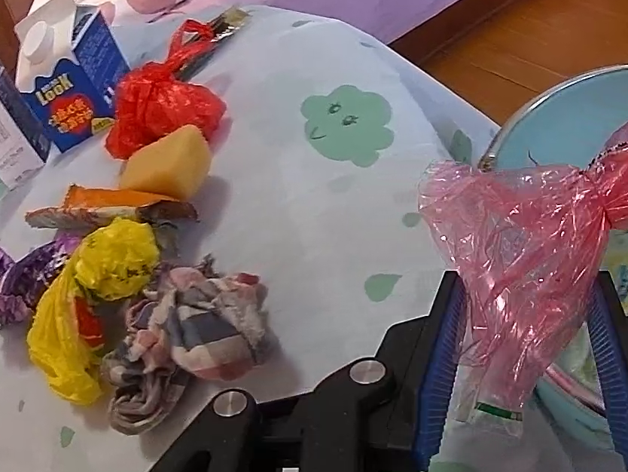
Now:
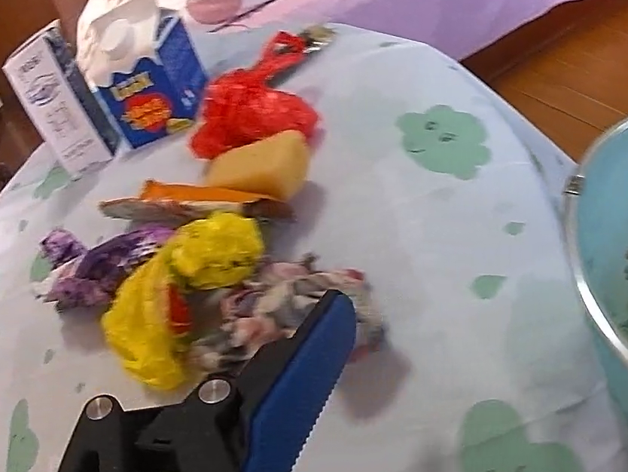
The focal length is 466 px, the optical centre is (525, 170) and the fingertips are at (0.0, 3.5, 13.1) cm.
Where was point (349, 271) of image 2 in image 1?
[240, 275]
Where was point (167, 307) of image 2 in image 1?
[76, 321]
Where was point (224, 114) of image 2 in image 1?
[134, 112]
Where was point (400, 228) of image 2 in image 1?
[297, 223]
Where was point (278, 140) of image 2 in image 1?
[177, 136]
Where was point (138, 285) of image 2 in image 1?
[52, 299]
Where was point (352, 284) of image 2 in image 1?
[241, 290]
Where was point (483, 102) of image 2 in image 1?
[393, 78]
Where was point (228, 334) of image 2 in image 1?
[127, 348]
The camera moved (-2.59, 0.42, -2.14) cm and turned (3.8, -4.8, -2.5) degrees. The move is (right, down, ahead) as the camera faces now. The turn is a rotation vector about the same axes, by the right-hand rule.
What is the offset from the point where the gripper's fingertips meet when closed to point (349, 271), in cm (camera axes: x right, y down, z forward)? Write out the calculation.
In image 1: (240, 275)
Lens distortion: too large to triangulate
Depth by eye ≈ 18.0 cm
Right of the camera ≈ -7.3 cm
Down from the camera ≈ 4.2 cm
Offset = (right, down, depth) - fingertips = (-7.3, 4.2, 18.0) - (0.0, 3.5, 13.1) = (-7.3, 0.7, 4.9) cm
Between the fingers? no
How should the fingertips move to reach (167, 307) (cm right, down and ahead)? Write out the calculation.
In image 1: (76, 321)
Lens distortion: too large to triangulate
Depth by eye ≈ 14.9 cm
Right of the camera ≈ -15.3 cm
Down from the camera ≈ 5.9 cm
Offset = (right, down, depth) - fingertips = (-15.3, 5.9, 14.9) - (0.0, 3.5, 13.1) = (-15.3, 2.4, 1.8) cm
Between the fingers? no
